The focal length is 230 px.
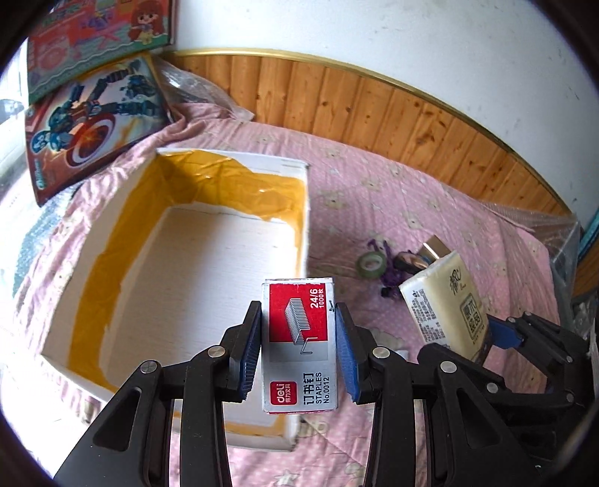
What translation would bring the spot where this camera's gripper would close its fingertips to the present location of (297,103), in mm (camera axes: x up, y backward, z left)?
(411, -385, -8)

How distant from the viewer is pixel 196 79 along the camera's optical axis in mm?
466

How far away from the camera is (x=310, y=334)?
0.101 meters

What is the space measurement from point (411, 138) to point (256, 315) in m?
0.644

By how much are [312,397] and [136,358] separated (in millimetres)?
239

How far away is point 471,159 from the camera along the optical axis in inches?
17.67

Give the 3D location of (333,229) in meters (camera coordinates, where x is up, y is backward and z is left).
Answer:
(0.029, -0.381, -0.066)

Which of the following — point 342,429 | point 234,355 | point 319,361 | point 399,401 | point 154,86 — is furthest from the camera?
point 154,86

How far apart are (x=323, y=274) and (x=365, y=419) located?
211mm

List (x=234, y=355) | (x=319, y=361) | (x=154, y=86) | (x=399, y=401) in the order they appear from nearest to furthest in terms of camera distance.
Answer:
1. (x=399, y=401)
2. (x=234, y=355)
3. (x=319, y=361)
4. (x=154, y=86)

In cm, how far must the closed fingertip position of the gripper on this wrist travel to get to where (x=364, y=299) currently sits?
20.4

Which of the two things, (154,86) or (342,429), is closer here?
(342,429)

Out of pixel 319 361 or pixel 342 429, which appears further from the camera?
pixel 342 429

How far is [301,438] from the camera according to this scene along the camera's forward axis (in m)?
0.189

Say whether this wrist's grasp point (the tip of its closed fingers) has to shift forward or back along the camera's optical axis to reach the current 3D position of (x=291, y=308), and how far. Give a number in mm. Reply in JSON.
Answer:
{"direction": "back", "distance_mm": 25}

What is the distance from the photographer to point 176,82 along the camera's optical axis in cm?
45.7

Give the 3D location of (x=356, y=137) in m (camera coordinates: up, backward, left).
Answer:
(0.305, -0.569, -0.174)

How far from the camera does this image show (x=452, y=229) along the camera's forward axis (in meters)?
0.457

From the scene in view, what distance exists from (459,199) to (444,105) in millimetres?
265

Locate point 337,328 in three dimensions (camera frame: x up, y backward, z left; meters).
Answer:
(-0.039, -0.100, -0.020)

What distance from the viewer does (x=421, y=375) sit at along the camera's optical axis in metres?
0.063

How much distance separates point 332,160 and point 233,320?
1.416 ft

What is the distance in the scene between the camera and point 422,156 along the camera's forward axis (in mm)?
543

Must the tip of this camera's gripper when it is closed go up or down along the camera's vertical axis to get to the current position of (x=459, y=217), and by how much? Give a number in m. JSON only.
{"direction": "up", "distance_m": 0.109}

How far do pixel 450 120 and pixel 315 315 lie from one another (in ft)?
2.040

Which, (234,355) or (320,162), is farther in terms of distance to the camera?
(320,162)

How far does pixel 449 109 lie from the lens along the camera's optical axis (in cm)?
41.0
